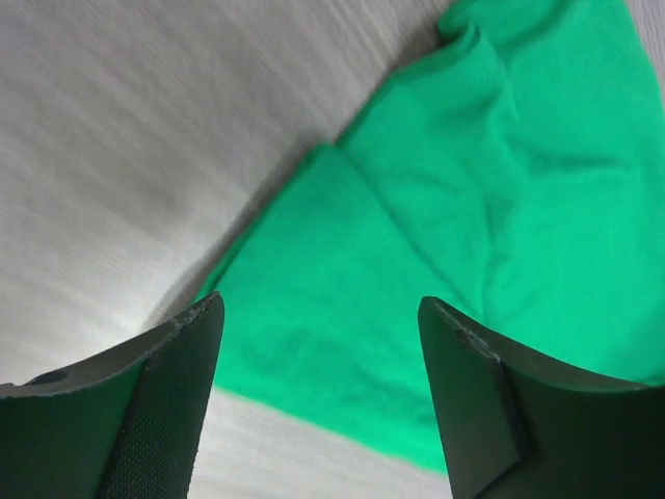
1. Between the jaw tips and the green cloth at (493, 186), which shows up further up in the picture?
The green cloth at (493, 186).
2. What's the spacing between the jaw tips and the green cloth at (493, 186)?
Around 136 millimeters.
